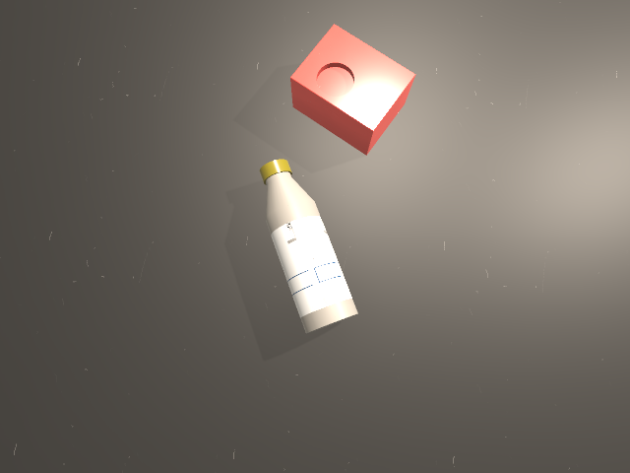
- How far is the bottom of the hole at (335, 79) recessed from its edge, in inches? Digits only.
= 0.3
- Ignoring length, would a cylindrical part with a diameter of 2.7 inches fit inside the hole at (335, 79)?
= no
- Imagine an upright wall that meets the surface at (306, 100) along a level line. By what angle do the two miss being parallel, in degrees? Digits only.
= 0
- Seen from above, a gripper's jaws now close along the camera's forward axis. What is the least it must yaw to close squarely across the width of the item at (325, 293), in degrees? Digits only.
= 70
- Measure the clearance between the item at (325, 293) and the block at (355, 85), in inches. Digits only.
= 2.5
